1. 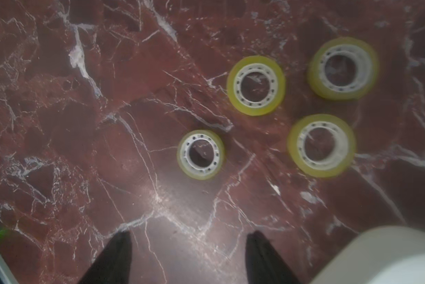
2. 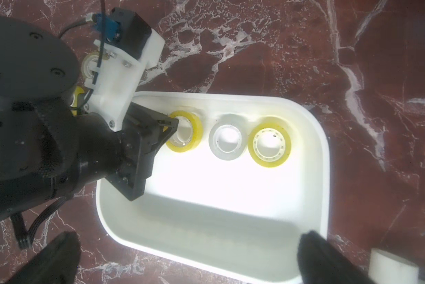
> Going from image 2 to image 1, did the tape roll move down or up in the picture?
Up.
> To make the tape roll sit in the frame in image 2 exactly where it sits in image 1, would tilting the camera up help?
No.
